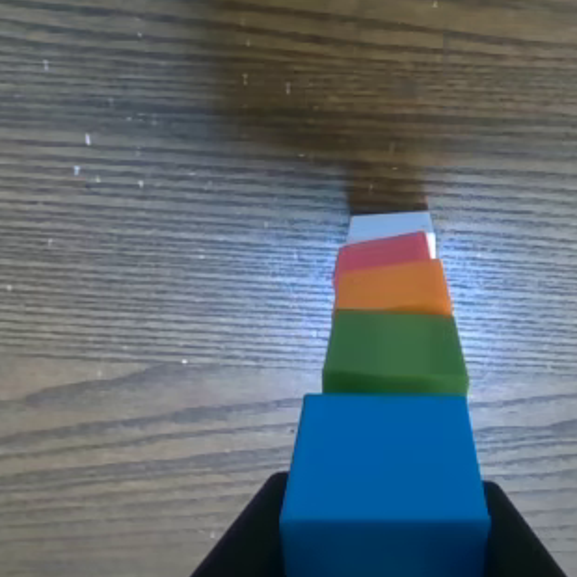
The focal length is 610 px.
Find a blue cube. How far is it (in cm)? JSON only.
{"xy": [386, 520], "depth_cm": 7.7}
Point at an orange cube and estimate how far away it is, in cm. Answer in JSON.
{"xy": [402, 287], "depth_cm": 13.6}
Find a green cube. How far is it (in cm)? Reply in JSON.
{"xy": [393, 352], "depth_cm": 11.3}
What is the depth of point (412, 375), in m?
0.107
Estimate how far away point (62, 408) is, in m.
0.230
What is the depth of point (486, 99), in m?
0.185
